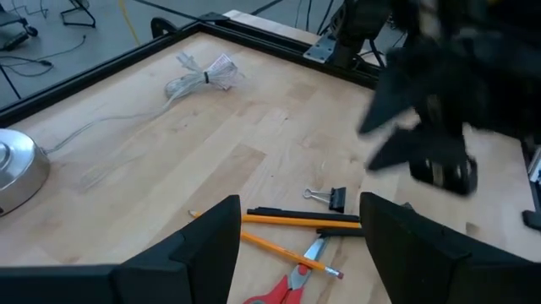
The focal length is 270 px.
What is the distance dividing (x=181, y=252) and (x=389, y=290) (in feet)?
0.214

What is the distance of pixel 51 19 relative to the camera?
255.0cm

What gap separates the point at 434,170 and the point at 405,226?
211 mm

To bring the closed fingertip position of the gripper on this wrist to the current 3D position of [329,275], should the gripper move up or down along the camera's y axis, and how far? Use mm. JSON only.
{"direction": "down", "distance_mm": 110}

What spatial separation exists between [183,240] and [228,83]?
0.467m

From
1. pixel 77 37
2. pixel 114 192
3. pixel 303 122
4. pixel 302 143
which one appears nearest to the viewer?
pixel 114 192

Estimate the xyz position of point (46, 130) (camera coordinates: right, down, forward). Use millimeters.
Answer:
(-333, -36, 400)

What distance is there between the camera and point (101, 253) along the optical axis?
28.5cm

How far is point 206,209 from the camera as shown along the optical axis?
33.4cm

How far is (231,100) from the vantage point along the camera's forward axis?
492 millimetres

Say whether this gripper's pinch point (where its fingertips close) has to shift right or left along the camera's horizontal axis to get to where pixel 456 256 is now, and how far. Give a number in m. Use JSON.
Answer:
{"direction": "right", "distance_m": 0.030}

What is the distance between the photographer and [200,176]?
368 millimetres

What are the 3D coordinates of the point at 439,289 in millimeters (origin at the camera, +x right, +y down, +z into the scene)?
(38, 31, 62)

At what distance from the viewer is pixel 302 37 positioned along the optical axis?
2.242 feet

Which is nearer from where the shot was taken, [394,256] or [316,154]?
[394,256]

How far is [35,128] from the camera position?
0.399 m

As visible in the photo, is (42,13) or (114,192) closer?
(114,192)

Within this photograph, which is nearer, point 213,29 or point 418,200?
point 418,200

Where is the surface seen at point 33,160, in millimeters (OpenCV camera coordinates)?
(-285, 6, 322)

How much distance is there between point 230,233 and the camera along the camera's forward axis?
3.44 inches

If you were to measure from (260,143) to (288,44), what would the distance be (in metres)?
0.334

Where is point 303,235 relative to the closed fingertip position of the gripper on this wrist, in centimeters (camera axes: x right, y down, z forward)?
(2.7, 7.6, 21.3)

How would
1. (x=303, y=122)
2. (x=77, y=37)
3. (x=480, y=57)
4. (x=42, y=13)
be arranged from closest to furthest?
1. (x=480, y=57)
2. (x=303, y=122)
3. (x=77, y=37)
4. (x=42, y=13)

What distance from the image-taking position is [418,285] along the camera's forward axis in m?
0.070

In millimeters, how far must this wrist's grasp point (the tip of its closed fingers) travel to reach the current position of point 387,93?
129

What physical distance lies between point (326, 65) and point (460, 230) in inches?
15.41

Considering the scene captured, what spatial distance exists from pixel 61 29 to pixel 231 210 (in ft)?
10.597
